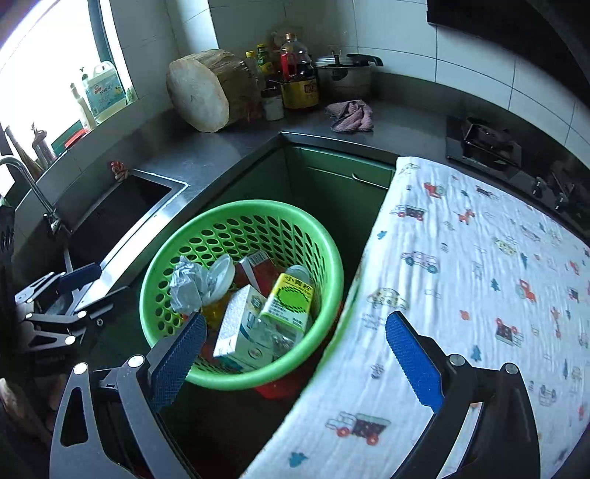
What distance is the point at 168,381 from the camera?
0.068m

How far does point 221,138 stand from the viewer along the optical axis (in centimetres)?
60.3

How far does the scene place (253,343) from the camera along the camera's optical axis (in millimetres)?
251

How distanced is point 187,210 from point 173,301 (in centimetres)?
20.6

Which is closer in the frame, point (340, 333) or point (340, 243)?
point (340, 333)

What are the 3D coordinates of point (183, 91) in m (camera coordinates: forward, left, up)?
(0.560, 0.376, 0.539)

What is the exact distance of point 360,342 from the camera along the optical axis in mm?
205

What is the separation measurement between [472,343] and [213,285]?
34.6cm

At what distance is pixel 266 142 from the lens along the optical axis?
0.536m

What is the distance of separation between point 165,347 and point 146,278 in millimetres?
248

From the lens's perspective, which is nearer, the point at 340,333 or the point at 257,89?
the point at 340,333

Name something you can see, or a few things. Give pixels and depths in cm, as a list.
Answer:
- basket (240, 208): 34.1 cm

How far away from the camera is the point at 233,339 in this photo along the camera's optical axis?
24.0cm

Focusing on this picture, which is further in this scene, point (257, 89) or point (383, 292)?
point (257, 89)

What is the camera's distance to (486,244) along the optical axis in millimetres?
245

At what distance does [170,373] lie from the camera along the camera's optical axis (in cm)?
7.1

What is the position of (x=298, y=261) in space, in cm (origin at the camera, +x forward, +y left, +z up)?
(37.3, -0.6, -1.7)

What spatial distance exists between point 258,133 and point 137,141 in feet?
1.623
